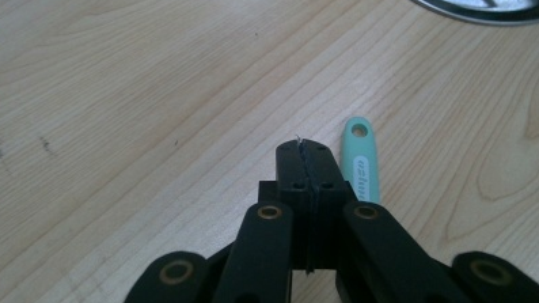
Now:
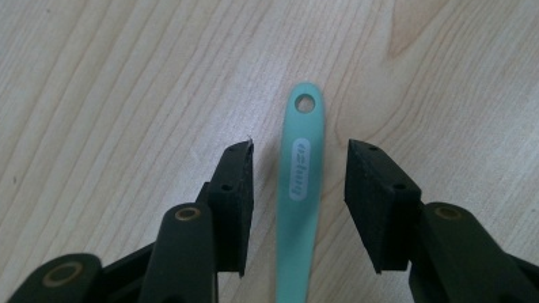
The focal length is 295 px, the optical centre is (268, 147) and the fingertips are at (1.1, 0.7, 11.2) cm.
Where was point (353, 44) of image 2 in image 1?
[496, 121]
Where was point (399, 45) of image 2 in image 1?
[534, 132]
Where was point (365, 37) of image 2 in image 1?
[506, 119]
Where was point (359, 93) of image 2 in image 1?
[499, 157]
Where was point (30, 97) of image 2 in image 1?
[217, 84]
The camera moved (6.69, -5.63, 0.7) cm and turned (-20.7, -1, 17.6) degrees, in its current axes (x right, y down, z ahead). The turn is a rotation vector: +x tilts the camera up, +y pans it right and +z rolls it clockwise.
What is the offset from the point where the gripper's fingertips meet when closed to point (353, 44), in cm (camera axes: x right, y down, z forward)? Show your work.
In image 1: (496, 121)
Lens distortion: small
With the camera's turn undone = (496, 121) rotated by (20.7, 1, -17.6) degrees = (501, -80)
Parallax in x = 501 - 353 = 148 px
Pixels from centre = 501 - 268 = 233 px
Depth = (focal length * move right - pixels from centre * move ahead) / parallax = (295 * 6.69 - 233 * 0.7) / 148 = (1973.55 - 163.1) / 148 = 1810.45 / 148 = 12.2 cm
Right of the camera = (x - centre x) * depth / focal length = (353 - 268) * 12.2 / 295 = 3.5 cm
Down from the camera = (y - centre y) * depth / focal length = (44 - 147) * 12.2 / 295 = -4.3 cm
From the fingertips = (right, down, depth) - fingertips = (3.5, -4.3, 12.2) - (1.1, 0.7, 11.2) = (2.4, -5.0, 1.0) cm
Would the fingertips close on that exact spot? no
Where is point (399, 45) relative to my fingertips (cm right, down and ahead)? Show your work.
In image 1: (534, 132)
Lens distortion: small
With the camera's turn undone = (534, 132) rotated by (20.7, 1, -17.6) degrees = (547, -81)
Parallax in x = 547 - 399 = 148 px
Pixels from centre = 547 - 268 = 279 px
Depth = (focal length * move right - pixels from centre * move ahead) / parallax = (295 * 6.69 - 279 * 0.7) / 148 = (1973.55 - 195.3) / 148 = 1778.25 / 148 = 12.0 cm
Right of the camera = (x - centre x) * depth / focal length = (399 - 268) * 12.0 / 295 = 5.3 cm
Down from the camera = (y - centre y) * depth / focal length = (45 - 147) * 12.0 / 295 = -4.1 cm
From the fingertips = (right, down, depth) - fingertips = (5.3, -4.1, 12.0) - (1.1, 0.7, 11.2) = (4.2, -4.8, 0.8) cm
Would the fingertips close on that exact spot? no
